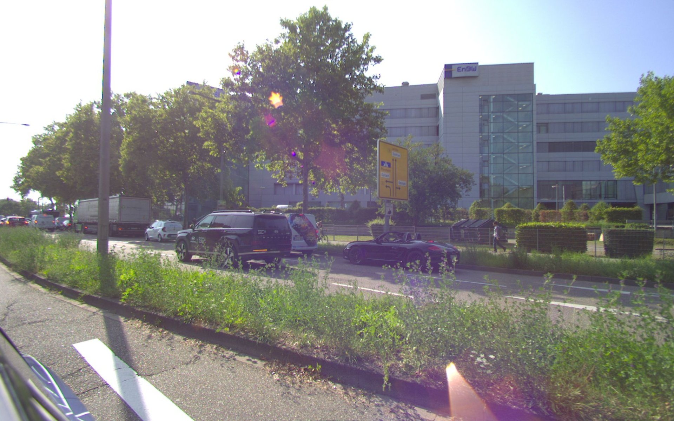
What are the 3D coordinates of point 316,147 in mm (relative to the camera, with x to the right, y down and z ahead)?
(-920, -3596, 20784)

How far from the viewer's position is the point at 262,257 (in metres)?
9.79

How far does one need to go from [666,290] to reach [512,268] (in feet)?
11.9

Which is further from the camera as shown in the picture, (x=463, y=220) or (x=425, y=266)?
(x=463, y=220)

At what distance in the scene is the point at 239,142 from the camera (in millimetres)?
19976

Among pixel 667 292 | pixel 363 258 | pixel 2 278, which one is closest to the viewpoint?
pixel 667 292

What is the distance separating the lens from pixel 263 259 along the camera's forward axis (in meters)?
9.60

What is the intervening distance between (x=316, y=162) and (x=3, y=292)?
15783mm

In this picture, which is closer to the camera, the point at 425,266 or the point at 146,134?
the point at 425,266

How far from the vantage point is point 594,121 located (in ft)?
219

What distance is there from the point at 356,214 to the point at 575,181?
168 feet

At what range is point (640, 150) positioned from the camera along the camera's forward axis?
23.5 meters

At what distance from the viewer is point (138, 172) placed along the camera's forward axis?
28482 mm

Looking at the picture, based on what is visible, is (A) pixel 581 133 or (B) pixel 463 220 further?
(A) pixel 581 133

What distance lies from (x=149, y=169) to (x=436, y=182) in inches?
936

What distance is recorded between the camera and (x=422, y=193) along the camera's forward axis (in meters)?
29.0

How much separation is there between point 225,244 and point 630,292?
904 cm

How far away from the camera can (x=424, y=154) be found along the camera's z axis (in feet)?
97.9

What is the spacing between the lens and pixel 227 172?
102ft

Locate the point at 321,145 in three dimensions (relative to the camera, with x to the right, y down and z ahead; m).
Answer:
(-0.65, -3.85, 21.81)

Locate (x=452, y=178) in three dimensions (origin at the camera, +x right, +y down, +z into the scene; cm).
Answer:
(1144, -287, 3313)

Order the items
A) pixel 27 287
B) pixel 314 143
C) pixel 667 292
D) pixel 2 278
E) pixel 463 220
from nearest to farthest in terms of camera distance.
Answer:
1. pixel 27 287
2. pixel 667 292
3. pixel 2 278
4. pixel 314 143
5. pixel 463 220

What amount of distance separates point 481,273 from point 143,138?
2645 cm
